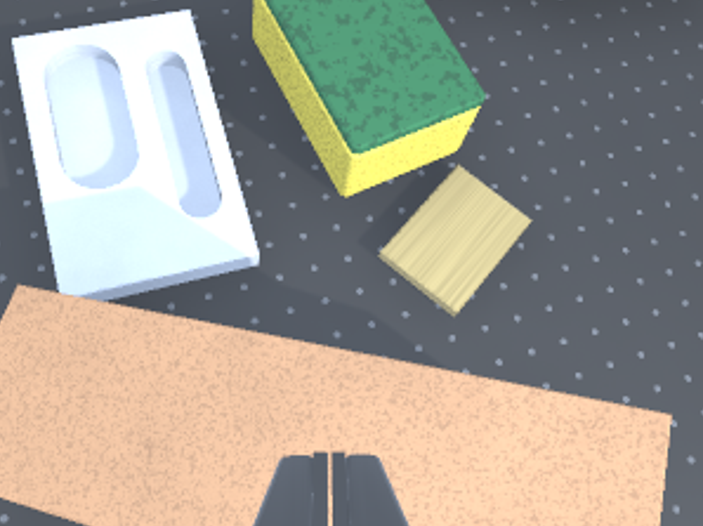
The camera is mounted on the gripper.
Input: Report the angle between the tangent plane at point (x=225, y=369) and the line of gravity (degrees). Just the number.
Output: 70
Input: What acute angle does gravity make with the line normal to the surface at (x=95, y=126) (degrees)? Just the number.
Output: 0
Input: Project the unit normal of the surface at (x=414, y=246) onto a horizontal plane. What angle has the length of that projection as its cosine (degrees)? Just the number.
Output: 90
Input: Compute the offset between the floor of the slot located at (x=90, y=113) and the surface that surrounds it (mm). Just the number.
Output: 8
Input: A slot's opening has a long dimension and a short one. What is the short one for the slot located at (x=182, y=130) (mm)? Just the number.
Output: 16
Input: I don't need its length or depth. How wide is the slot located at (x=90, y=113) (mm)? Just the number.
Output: 30
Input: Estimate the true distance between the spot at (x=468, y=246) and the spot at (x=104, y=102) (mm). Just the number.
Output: 158
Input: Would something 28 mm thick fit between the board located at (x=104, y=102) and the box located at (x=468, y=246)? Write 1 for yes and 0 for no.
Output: 1
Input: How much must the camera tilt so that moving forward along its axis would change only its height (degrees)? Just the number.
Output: 23
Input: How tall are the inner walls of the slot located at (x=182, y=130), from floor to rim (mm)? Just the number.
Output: 10
